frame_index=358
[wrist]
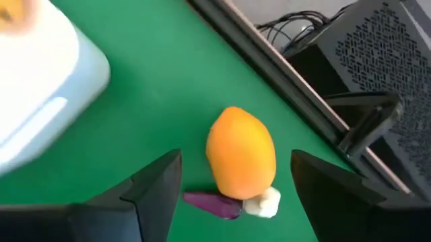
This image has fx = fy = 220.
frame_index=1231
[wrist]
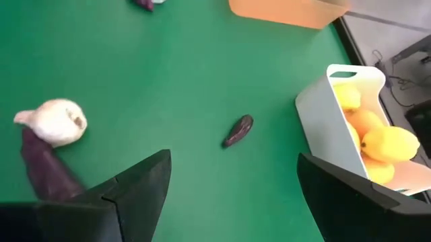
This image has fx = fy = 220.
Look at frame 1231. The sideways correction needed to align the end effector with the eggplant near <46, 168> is 16.6 centimetres left.
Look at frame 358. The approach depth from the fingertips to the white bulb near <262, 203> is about 4.9 centimetres.
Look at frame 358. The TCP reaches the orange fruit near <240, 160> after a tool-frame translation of 0.7 centimetres right, 2.6 centimetres down and 4.3 centimetres forward.
